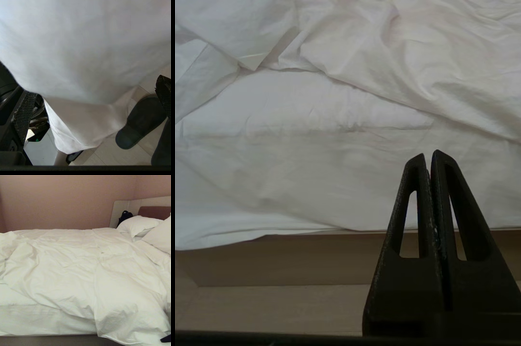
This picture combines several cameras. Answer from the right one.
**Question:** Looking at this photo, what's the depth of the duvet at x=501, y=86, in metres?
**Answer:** 0.428 metres

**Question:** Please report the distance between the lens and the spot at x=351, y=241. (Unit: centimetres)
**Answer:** 72.2 centimetres

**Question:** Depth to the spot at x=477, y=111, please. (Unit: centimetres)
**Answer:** 44.8 centimetres

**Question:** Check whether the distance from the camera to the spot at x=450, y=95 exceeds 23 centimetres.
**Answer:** Yes

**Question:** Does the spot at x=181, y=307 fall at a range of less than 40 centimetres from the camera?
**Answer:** No

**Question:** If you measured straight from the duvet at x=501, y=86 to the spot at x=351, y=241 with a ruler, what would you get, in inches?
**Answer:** 18.1 inches

